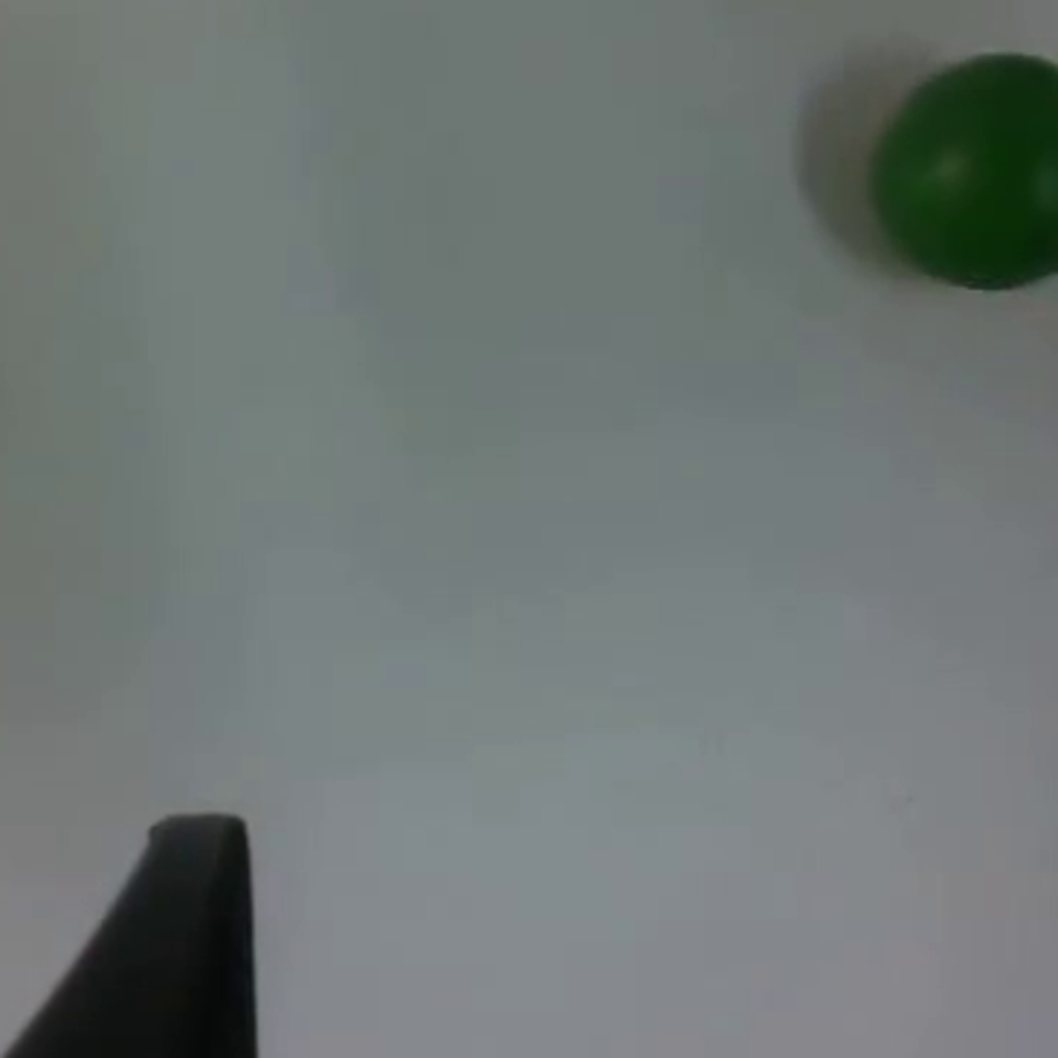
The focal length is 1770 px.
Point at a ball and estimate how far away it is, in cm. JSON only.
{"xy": [998, 169], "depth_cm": 31.4}
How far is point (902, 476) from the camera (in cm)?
35.1
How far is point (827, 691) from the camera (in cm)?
34.2
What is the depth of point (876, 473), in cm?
35.0
